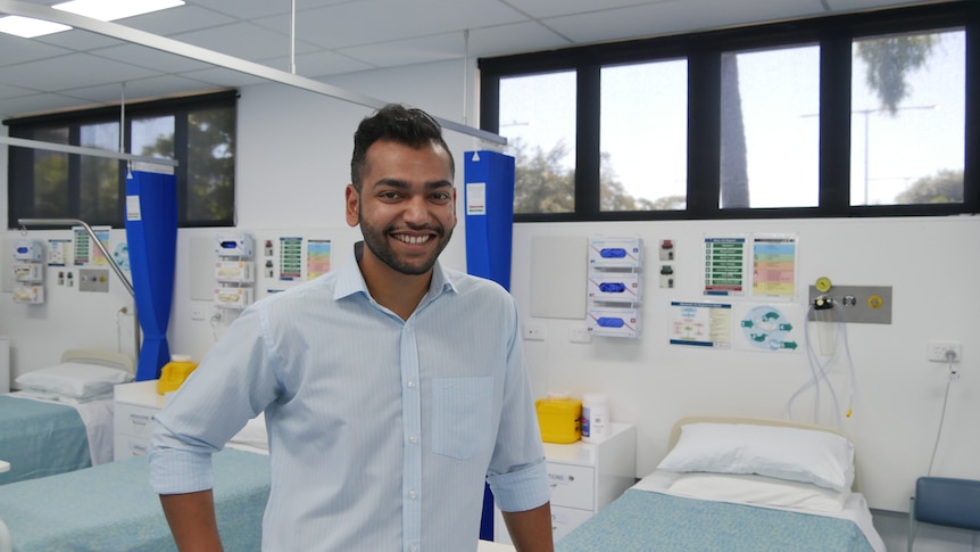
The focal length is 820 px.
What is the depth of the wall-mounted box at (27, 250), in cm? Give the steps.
Opposite edges: (13, 250), (44, 250)
True size ≈ 22.7 cm
Size in the image = 44 − 13 = 31 px
Depth = focal length × true size / size in the image = 820 × 22.7 / 31 = 600.5 cm
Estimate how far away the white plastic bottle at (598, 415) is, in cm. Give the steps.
Opposite edges: (595, 393), (596, 442)
True size ≈ 23.5 cm
Size in the image = √((596 − 595)² + (442 − 393)²) = 49 px
Depth = focal length × true size / size in the image = 820 × 23.5 / 49 = 393.3 cm
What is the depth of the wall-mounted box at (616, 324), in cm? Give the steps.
Opposite edges: (586, 321), (640, 323)
True size ≈ 26.2 cm
Size in the image = √((640 − 586)² + (323 − 321)²) = 54 px
Depth = focal length × true size / size in the image = 820 × 26.2 / 54 = 397.9 cm
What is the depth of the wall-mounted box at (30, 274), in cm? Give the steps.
Opposite edges: (13, 273), (44, 273)
True size ≈ 23.3 cm
Size in the image = 44 − 13 = 31 px
Depth = focal length × true size / size in the image = 820 × 23.3 / 31 = 616.3 cm
